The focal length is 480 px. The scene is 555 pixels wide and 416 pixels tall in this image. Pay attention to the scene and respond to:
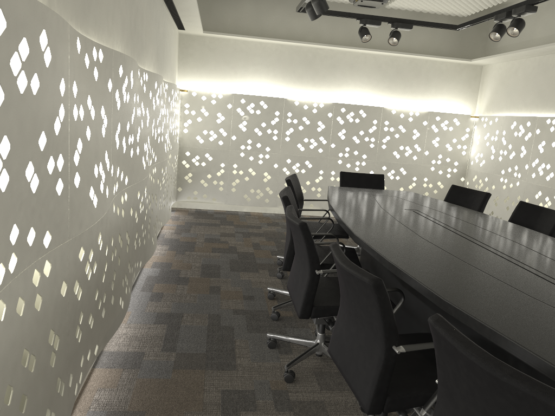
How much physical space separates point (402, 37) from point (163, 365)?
492 centimetres

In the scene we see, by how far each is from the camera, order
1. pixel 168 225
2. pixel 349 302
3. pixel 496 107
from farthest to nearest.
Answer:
pixel 496 107 > pixel 168 225 > pixel 349 302

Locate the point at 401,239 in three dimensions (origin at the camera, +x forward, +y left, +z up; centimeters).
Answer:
(235, -61, -16)

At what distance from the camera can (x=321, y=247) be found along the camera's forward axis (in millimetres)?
3139

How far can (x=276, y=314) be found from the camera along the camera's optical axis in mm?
2857

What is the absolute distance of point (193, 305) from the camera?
2.98 meters

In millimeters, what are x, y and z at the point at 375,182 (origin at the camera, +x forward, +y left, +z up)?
(4381, -892, 235)

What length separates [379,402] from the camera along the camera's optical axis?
149 cm

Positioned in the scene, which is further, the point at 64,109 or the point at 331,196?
the point at 331,196

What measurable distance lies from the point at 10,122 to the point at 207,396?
145cm

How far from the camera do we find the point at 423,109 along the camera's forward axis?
19.6 feet

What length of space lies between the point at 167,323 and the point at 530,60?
458cm

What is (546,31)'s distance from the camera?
15.8 feet

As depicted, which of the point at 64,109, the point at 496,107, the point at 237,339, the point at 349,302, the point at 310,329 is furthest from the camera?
the point at 496,107

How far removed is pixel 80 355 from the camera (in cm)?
178

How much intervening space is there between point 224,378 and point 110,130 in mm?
1210

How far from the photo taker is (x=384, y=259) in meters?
2.02

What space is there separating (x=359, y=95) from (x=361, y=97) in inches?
1.9

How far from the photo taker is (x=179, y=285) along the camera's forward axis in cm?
331

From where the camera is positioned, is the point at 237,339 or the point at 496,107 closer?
the point at 237,339

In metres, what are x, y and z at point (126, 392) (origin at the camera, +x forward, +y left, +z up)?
(2.03, 0.64, -0.78)

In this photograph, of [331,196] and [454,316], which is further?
[331,196]

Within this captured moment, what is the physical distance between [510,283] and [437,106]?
4.60 m
